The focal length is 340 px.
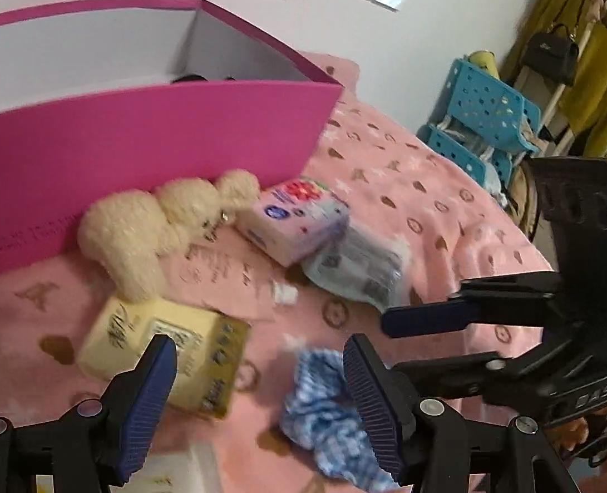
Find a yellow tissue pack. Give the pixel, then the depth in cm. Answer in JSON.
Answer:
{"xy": [200, 364], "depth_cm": 14.2}

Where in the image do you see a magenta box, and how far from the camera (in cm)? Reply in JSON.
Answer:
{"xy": [103, 161], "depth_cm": 15.0}

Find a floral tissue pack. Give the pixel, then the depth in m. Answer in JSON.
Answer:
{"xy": [292, 217], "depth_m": 0.227}

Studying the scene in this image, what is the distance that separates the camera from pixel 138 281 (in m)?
0.141

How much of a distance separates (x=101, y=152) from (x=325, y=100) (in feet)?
0.507

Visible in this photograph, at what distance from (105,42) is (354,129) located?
0.327m

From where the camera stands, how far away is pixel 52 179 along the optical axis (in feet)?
0.440

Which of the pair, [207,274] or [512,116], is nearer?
[207,274]

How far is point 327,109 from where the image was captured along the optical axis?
0.239m

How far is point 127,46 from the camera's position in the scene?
0.298 m

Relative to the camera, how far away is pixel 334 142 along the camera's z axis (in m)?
0.380

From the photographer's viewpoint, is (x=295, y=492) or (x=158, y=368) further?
(x=295, y=492)

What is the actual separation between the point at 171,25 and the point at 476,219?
429mm

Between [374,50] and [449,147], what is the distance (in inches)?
15.78

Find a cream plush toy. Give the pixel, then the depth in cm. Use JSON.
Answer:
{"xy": [158, 222], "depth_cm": 15.9}

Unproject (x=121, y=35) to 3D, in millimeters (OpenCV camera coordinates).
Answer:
(-189, -233, 283)

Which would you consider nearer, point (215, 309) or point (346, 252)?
point (215, 309)

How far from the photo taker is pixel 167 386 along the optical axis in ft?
0.324

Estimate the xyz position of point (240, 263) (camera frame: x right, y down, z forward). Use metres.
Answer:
(-0.040, 0.011, 0.215)

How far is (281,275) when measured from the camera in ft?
0.744

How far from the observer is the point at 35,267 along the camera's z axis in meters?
0.160
